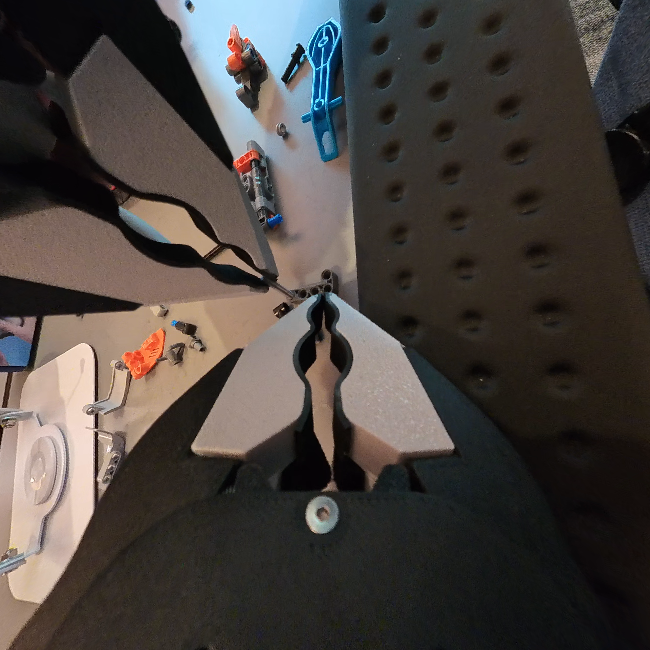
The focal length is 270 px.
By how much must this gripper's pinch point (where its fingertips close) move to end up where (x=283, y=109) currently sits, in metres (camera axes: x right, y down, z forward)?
(-0.031, -0.144, 0.050)

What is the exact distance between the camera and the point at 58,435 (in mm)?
269

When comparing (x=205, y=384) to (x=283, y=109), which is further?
(x=283, y=109)

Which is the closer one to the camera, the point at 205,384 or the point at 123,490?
the point at 123,490

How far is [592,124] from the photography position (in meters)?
0.098

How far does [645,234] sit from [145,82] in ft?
0.593

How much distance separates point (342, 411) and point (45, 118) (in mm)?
108

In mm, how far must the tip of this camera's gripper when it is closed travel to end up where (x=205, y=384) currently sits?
86

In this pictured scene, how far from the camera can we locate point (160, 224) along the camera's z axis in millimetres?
254

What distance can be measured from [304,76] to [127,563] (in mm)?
266

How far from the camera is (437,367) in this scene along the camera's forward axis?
0.110m

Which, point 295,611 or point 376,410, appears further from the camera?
point 376,410

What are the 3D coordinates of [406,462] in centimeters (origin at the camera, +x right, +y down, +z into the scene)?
(1.9, 3.2, 6.2)

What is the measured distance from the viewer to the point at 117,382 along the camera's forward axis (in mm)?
245

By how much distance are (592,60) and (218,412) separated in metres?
0.263

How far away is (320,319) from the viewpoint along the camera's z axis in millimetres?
127

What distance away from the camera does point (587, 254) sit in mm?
93

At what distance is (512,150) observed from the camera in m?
0.109

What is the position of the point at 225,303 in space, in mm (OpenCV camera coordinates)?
(-73, -16, 200)

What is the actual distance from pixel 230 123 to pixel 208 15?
14.6 centimetres

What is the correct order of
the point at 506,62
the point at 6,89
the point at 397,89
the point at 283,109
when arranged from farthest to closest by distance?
the point at 283,109
the point at 397,89
the point at 506,62
the point at 6,89

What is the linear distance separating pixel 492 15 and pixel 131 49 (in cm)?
15.0

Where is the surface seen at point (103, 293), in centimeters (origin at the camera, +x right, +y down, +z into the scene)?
(-7.2, -1.0, 8.9)

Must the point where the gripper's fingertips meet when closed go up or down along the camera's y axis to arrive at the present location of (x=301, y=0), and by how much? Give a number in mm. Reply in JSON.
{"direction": "up", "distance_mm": 233}

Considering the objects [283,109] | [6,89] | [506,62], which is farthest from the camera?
[283,109]

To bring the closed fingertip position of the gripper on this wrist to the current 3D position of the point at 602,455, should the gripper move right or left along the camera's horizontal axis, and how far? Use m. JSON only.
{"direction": "right", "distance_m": 0.086}

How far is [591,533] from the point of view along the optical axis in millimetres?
83
